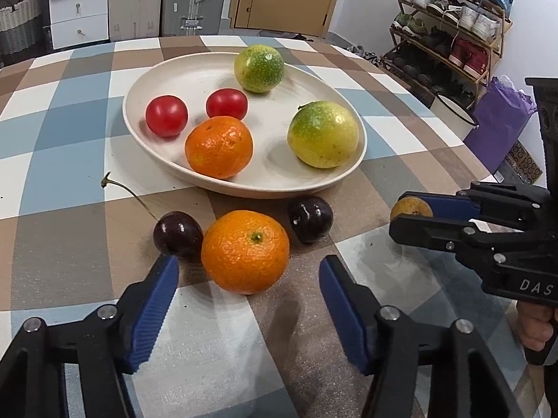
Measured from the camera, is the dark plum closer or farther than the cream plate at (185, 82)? closer
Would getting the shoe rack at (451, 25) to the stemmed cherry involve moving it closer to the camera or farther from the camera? closer
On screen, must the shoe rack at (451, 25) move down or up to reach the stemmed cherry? down
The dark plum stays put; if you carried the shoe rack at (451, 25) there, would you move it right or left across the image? left
